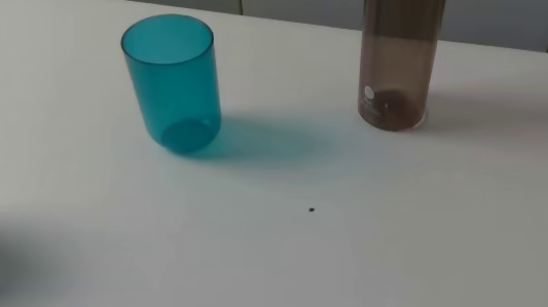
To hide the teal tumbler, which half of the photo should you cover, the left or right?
left
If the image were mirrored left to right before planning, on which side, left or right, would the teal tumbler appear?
right
